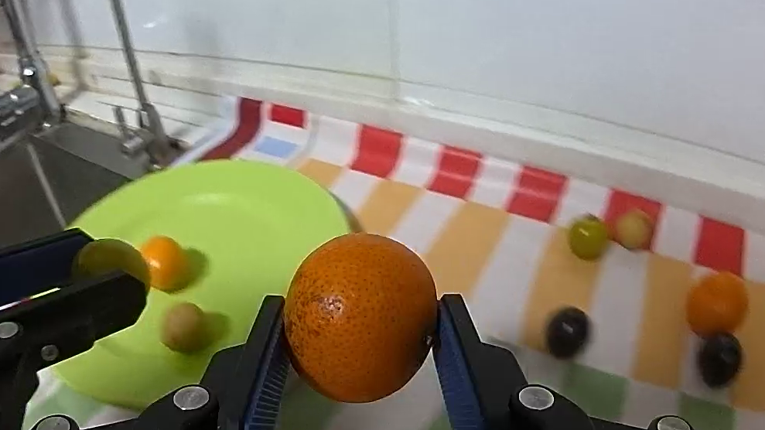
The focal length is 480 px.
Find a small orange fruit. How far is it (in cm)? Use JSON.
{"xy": [361, 298], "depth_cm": 10.0}
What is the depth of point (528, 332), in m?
0.250
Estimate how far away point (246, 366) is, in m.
0.089
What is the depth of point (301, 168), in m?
0.405
